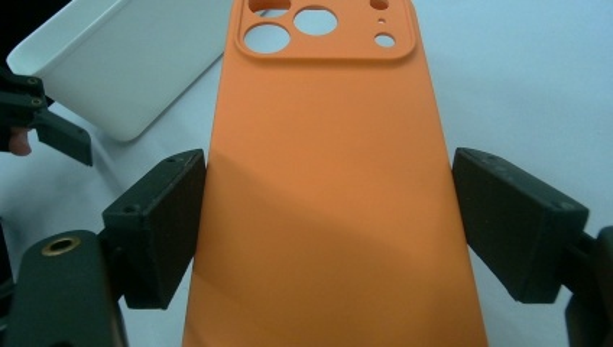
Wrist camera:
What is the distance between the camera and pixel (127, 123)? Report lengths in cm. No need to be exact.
29cm

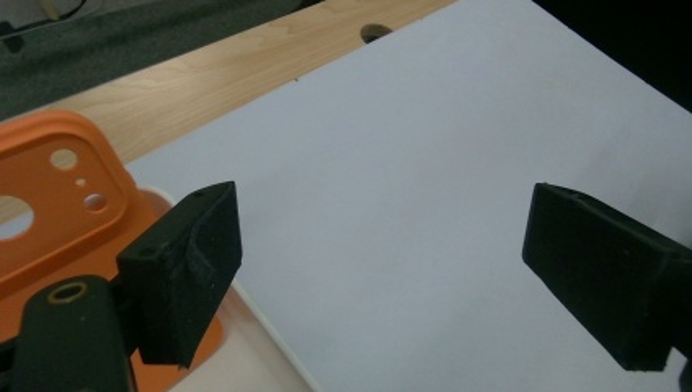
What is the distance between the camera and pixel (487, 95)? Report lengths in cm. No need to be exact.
39cm

